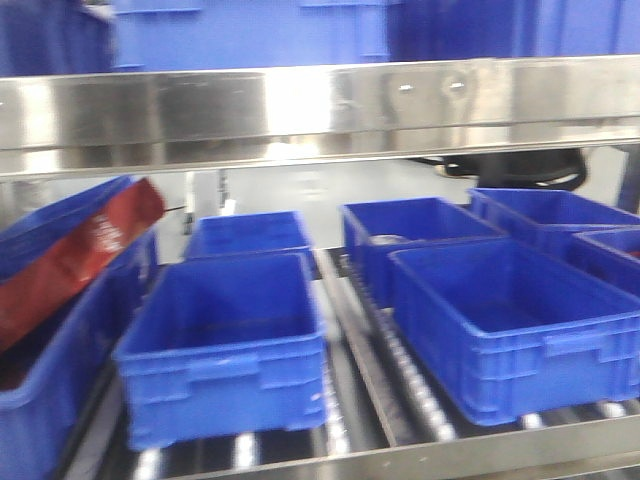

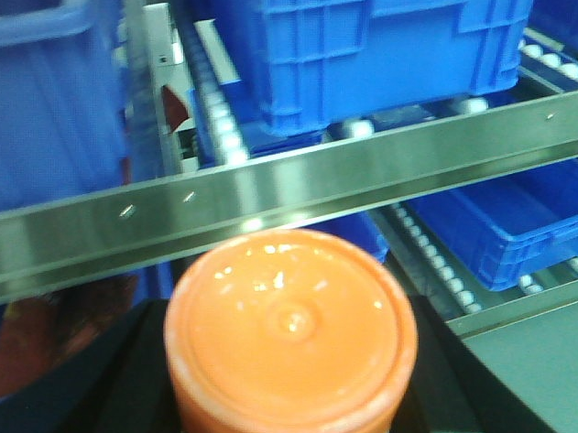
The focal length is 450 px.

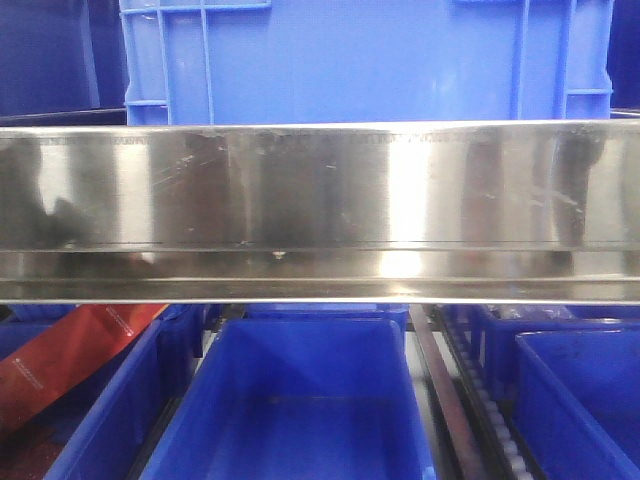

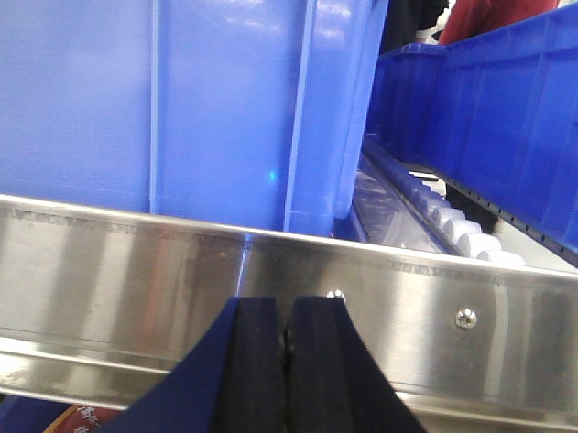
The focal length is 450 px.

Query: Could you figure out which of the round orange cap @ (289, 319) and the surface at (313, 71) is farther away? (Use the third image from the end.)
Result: the surface at (313, 71)
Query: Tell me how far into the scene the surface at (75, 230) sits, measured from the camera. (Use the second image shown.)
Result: 40.4 centimeters
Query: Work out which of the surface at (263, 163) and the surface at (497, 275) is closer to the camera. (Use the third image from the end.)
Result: the surface at (263, 163)
